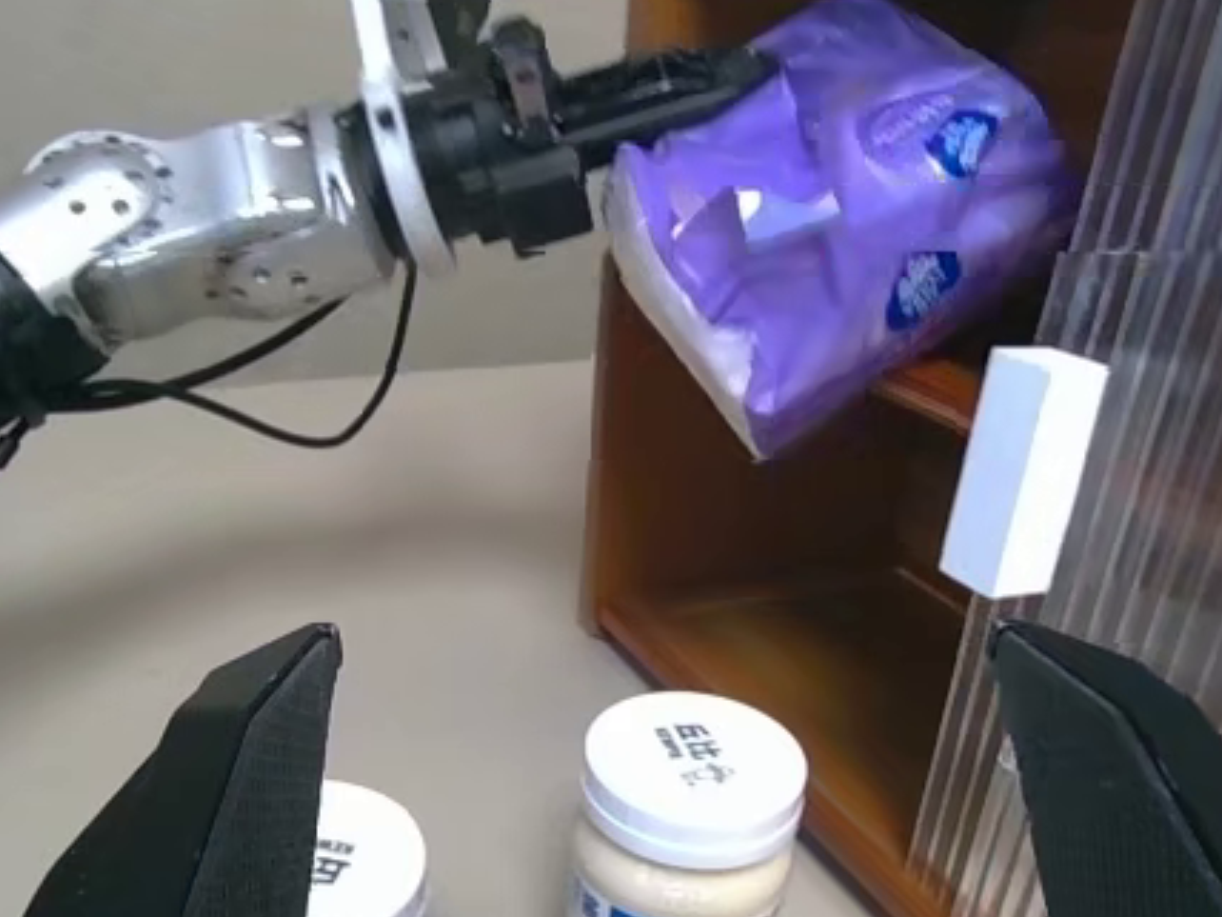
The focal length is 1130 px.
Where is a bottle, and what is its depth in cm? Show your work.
Position in the image: (695, 781)
Edges: (571, 880), (778, 906)
Size in pixels = √((778 - 571)² + (906 - 880)²) = 209 px
Actual size ≈ 5.0 cm
Depth = focal length · actual size / size in pixels = 1130 · 5.0 / 209 = 27.0 cm
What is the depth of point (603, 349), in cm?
41.8
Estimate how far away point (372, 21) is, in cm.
33.9
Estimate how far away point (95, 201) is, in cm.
33.1
